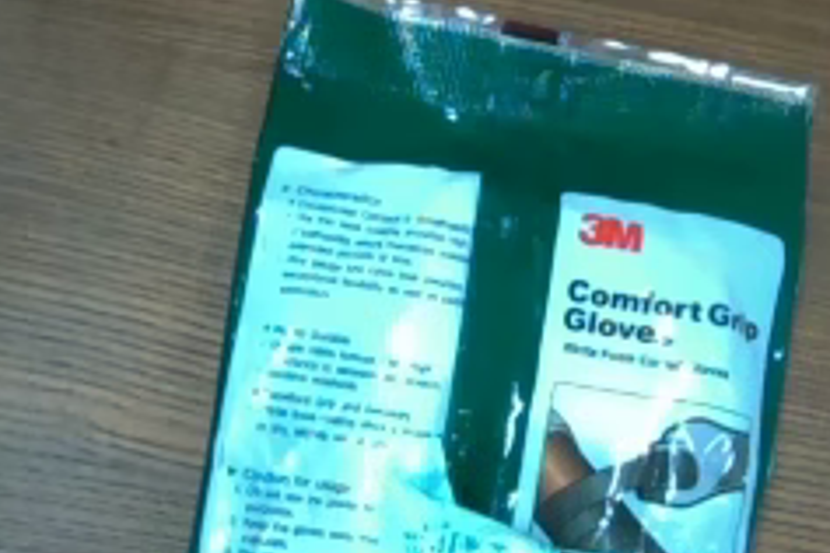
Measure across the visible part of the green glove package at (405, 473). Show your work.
Physical size ≈ 12.5 cm
Opposite edges: (216, 442), (748, 531)
Apparent size = √((748 − 216)² + (531 − 442)²) = 539 px
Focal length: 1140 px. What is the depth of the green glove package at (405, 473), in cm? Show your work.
Depth = focal length × physical size ÷ apparent size = 1140 × 12.5 ÷ 539 = 26.4 cm
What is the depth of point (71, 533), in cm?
26.1
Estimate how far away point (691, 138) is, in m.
0.292
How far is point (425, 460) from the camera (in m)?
0.261
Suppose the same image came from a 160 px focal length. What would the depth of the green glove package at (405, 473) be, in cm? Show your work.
Depth = focal length × physical size ÷ apparent size = 160 × 12.5 ÷ 539 = 3.7 cm
